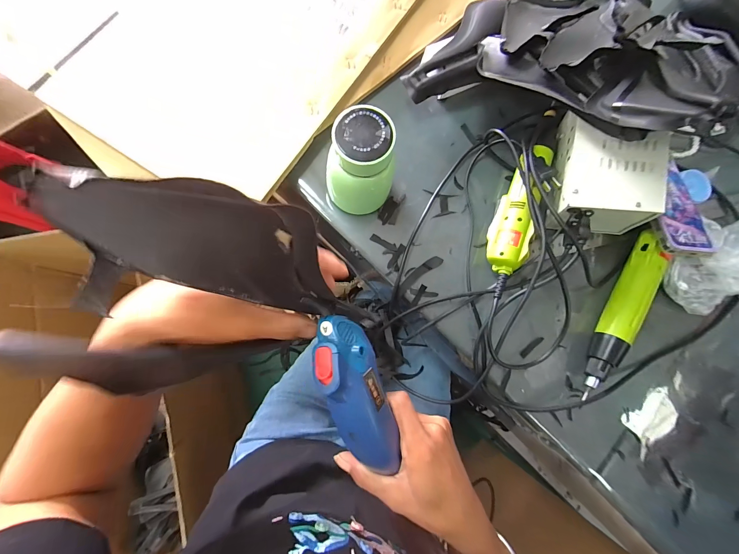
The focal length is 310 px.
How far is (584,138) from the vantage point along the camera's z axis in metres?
0.362

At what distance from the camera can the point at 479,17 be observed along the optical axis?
441mm

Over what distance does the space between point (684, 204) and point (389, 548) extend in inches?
21.05

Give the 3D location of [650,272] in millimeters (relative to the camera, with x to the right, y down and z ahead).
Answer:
(354, -5, 395)

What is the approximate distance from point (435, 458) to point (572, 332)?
0.315 meters

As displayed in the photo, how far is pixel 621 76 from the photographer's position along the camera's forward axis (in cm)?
35.5

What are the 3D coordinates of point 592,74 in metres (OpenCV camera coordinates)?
(0.259, -0.235, 0.365)

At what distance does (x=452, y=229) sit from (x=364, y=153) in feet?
0.582

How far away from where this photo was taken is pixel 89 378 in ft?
0.617

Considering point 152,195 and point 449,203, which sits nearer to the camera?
point 152,195

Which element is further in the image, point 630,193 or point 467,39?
point 467,39

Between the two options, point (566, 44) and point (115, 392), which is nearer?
point (115, 392)

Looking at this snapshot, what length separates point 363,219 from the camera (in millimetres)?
417

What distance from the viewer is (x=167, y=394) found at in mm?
613

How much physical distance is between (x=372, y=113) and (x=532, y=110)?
10.79 inches

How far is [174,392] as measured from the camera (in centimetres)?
61.6

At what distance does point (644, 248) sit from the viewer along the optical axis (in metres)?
0.409

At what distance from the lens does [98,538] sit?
0.683 ft

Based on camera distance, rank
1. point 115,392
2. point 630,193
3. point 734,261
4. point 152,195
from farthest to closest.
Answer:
point 734,261, point 630,193, point 115,392, point 152,195

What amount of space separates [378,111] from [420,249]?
0.178 metres

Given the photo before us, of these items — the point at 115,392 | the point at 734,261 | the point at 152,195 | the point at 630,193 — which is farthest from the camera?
the point at 734,261

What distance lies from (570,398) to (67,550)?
1.626 ft

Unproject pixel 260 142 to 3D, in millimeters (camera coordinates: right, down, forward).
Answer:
(-142, -175, 408)
